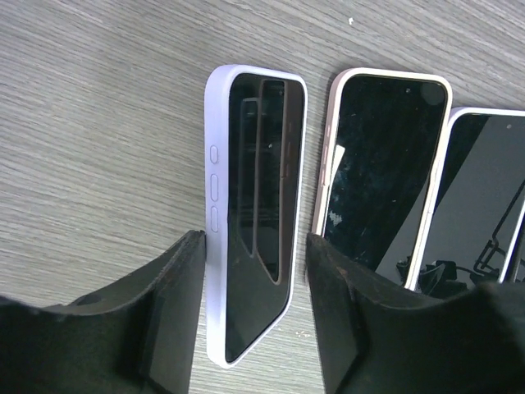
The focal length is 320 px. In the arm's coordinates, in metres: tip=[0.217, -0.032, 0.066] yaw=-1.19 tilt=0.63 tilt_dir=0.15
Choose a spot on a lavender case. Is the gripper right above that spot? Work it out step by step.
Lavender case: at (258, 164)
Going straight down, the gripper lands at: (252, 230)
Gap right in the picture ≈ 0.004 m
Gap up in the picture ≈ 0.031 m
Picture right, in the arm's axes = (cos(yaw), sin(yaw)) = (cos(-1.19), sin(-1.19)) = (0.372, -0.928)
Picture up, in the arm's axes = (-sin(yaw), cos(yaw)) = (0.928, 0.372)
Move = gap right * picture right + gap up * picture up = 0.004 * (0.372, -0.928) + 0.031 * (0.928, 0.372) = (0.030, 0.008) m
New position = tip + move = (0.217, -0.032) + (0.030, 0.008) = (0.247, -0.024) m
Length of the move = sqrt(0.030^2 + 0.008^2) = 0.031 m
Lined up (within 0.02 m)? 0.031 >= 0.02, so no
